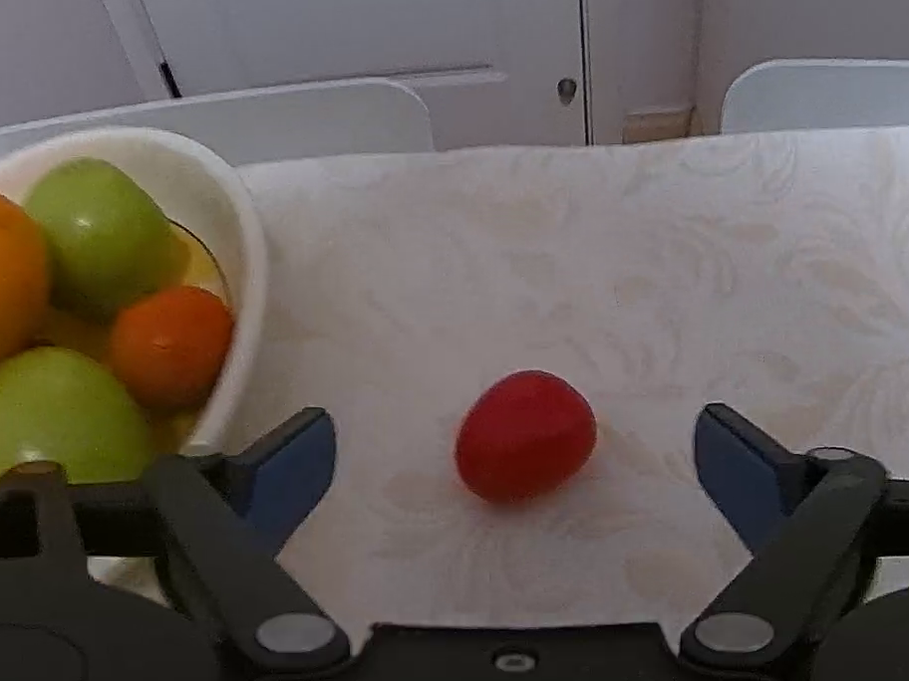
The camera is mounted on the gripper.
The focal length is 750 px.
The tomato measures 4 cm across.
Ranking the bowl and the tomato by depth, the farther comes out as the bowl.
